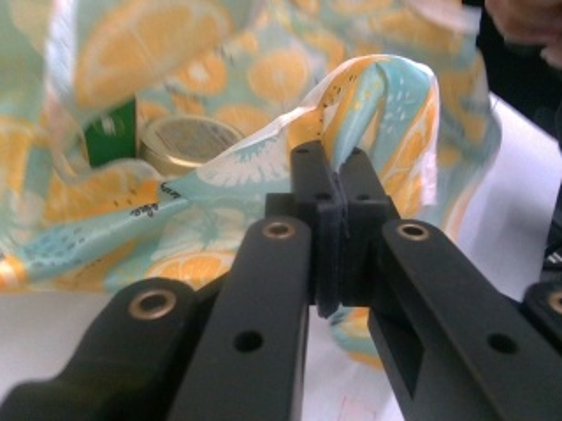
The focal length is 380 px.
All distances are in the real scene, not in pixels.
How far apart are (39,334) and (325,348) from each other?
6.22 inches

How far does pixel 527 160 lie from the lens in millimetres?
420

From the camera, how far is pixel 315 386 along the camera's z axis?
227 mm

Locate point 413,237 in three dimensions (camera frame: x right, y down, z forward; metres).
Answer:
(0.026, 0.005, 0.073)

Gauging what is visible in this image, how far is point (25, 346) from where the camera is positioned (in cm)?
19.0

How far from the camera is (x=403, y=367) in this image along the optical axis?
0.225 ft

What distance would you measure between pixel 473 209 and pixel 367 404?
0.209m

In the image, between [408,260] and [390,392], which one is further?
[390,392]

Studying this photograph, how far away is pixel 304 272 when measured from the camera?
2.57 inches

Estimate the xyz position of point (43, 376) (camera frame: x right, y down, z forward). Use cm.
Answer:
(-11.5, 8.0, 18.7)

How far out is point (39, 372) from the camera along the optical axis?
0.615 ft

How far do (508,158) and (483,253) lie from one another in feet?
0.475

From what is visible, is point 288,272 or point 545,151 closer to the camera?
point 288,272

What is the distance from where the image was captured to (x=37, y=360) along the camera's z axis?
7.44 inches

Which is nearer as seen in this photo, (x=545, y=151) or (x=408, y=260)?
(x=408, y=260)

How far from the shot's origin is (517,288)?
0.318 m

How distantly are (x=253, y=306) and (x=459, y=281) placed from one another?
3.3 centimetres
